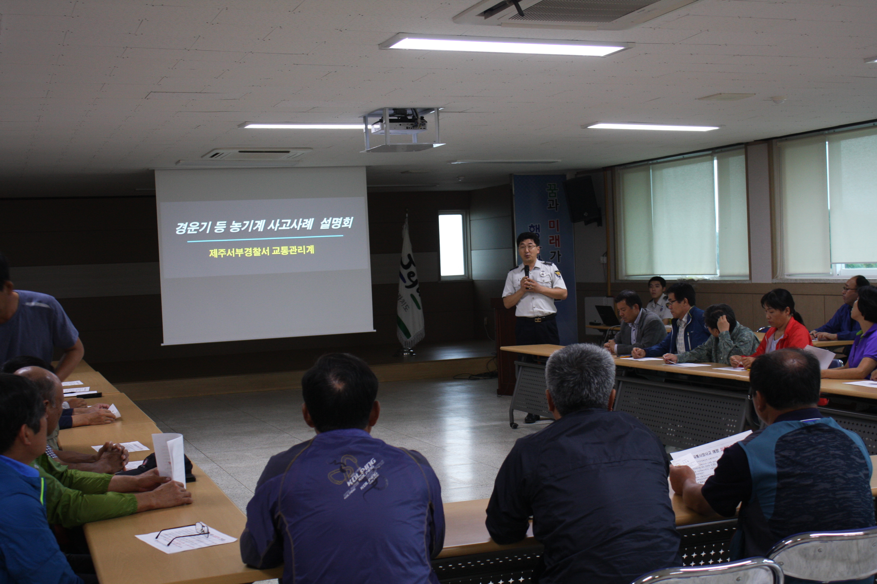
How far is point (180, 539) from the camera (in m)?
2.076
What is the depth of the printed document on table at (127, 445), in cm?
315.8
